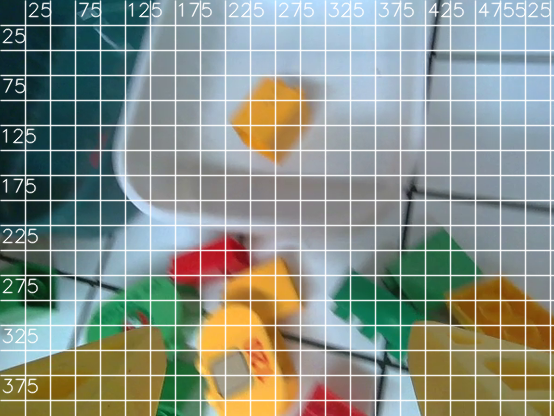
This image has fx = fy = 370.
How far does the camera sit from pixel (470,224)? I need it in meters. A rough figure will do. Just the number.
0.21
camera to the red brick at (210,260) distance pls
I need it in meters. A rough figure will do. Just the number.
0.21
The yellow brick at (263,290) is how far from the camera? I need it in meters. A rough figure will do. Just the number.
0.21
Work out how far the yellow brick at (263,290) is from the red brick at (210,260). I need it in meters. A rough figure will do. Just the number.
0.03
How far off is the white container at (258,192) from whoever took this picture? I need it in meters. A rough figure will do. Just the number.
0.25
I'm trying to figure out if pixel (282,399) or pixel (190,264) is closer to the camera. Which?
pixel (282,399)
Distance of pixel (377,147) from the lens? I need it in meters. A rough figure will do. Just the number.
0.24
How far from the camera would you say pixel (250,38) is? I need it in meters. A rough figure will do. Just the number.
0.29
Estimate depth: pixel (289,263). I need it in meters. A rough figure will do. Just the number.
0.23
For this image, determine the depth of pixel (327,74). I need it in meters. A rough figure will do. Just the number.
0.26
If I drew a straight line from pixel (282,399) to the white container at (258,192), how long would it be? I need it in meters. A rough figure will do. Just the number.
0.13
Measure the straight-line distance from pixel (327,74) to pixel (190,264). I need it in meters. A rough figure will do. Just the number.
0.16
